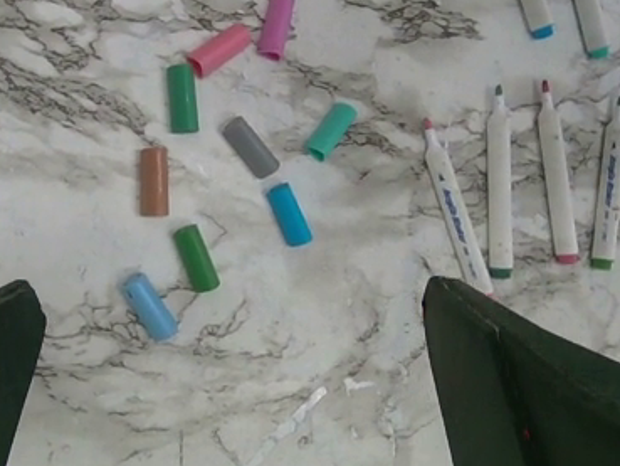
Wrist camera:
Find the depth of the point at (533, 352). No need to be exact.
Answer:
10 cm
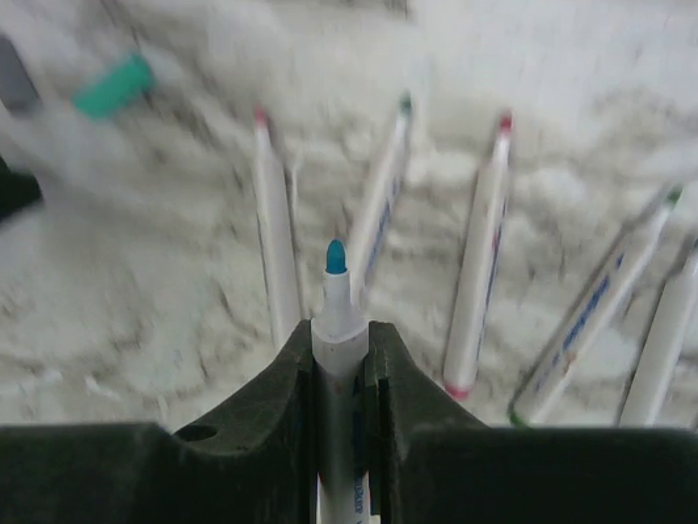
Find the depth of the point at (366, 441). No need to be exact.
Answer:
11 cm
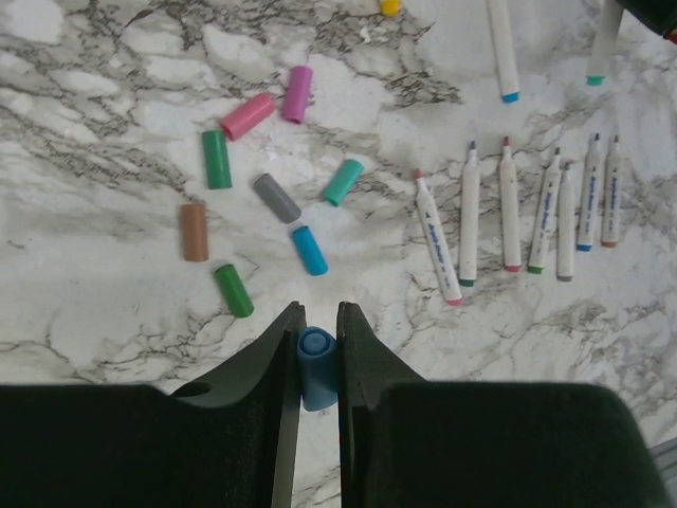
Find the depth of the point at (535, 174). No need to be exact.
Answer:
36 cm
